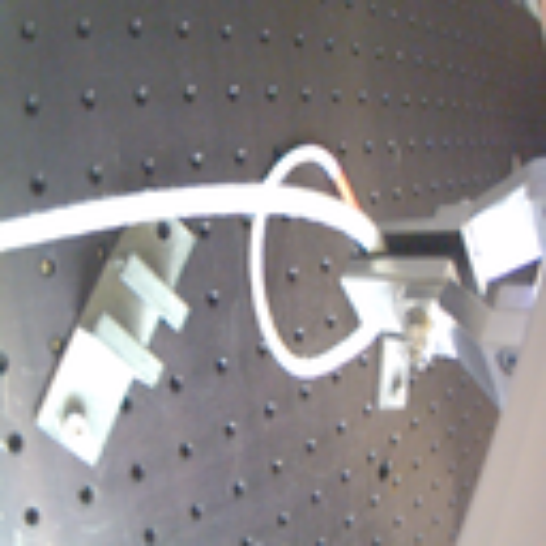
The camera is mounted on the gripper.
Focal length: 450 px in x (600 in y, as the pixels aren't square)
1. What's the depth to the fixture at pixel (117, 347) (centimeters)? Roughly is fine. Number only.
15
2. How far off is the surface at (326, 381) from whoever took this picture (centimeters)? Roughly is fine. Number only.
26
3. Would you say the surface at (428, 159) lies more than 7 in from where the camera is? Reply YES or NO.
YES.
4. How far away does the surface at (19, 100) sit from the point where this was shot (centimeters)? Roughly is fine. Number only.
16
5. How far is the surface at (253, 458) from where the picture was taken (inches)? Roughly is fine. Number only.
9
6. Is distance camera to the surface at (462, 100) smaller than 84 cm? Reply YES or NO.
YES.
